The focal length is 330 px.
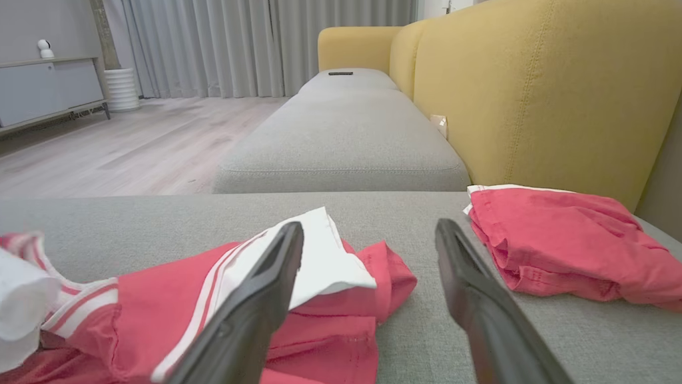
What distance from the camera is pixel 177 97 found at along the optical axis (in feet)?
12.867

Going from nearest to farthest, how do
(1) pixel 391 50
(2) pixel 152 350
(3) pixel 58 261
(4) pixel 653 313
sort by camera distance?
(2) pixel 152 350
(4) pixel 653 313
(3) pixel 58 261
(1) pixel 391 50

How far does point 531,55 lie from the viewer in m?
0.524

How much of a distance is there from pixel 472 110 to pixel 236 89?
357.9 cm

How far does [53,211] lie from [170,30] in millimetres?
3906

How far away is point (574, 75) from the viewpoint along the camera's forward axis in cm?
50.5

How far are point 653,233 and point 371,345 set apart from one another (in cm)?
41.4

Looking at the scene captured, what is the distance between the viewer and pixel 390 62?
2.571 meters

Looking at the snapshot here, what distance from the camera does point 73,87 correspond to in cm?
250.4

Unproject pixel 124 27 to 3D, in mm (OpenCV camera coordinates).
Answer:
(-2278, -1734, 3622)

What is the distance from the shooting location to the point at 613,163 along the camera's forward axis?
1.826 feet

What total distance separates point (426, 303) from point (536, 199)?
0.173m

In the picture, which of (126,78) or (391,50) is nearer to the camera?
(391,50)

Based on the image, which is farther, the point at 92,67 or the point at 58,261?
the point at 92,67

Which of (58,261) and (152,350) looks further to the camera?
(58,261)

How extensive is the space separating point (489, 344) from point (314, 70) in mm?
3900

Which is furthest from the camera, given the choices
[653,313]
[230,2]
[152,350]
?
[230,2]

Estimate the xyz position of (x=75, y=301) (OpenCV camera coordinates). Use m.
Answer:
(-0.163, 0.068, 0.206)

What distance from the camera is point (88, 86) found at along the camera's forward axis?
265.1 cm

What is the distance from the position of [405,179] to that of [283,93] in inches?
135.12

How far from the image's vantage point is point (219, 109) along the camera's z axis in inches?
125.41

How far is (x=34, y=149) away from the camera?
6.859 feet

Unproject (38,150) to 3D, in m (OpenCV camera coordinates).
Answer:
(-1.853, -0.254, 2.089)
